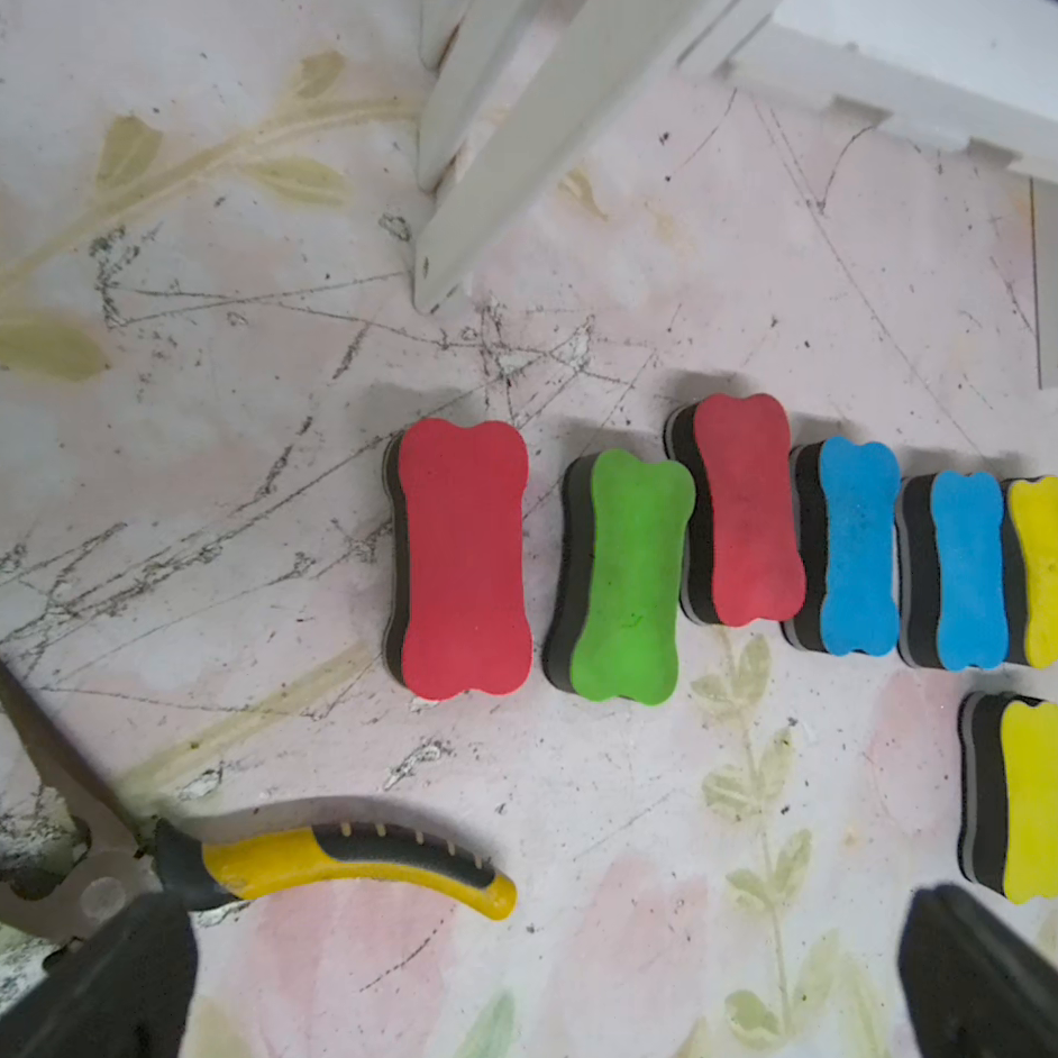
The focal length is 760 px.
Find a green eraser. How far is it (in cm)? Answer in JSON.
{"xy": [626, 501], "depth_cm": 23.1}
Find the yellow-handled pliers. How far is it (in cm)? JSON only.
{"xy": [57, 908], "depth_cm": 17.3}
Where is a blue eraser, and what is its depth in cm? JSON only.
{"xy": [844, 473], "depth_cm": 26.8}
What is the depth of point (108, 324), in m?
0.194
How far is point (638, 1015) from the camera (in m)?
0.243
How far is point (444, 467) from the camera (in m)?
0.207
